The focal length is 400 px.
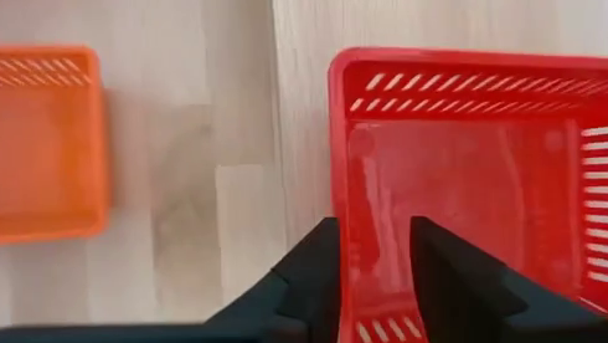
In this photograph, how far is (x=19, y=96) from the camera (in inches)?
11.75

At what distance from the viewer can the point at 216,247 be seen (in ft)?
1.03

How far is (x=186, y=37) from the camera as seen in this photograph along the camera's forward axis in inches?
12.54

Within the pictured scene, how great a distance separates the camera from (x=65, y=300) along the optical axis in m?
0.29

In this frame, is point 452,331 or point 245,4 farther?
point 245,4

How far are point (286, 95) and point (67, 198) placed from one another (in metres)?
0.18

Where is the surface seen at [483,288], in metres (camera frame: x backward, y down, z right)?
(-0.066, 0.020, 0.030)

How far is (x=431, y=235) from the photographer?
0.09 meters

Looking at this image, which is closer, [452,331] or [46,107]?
[452,331]

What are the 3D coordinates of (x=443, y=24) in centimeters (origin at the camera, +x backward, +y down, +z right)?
(-35.8, -13.4, 12.8)

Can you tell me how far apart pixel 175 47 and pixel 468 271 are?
0.978 feet

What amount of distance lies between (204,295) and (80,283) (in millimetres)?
85

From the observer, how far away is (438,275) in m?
0.08

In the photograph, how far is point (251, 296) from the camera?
66 mm

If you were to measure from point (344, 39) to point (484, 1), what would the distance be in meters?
0.14

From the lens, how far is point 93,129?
0.29 meters

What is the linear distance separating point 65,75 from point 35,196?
8.8 centimetres

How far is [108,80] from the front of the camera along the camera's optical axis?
1.012ft

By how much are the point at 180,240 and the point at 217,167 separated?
0.06 metres

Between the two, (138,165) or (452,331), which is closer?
(452,331)

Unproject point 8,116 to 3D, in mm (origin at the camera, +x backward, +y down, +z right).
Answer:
(-297, -38, -205)
